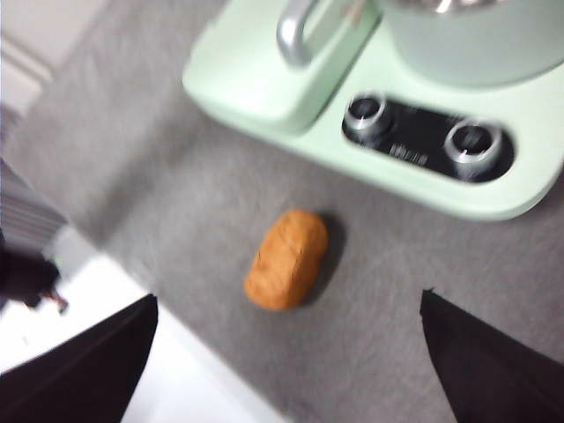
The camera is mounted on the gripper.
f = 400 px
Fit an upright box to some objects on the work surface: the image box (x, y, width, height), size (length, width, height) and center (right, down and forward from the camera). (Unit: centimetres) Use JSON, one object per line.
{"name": "orange potato-shaped toy", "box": [244, 209, 84, 101], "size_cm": [8.8, 4.3, 4.8], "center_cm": [0.9, 4.5, 34.9]}

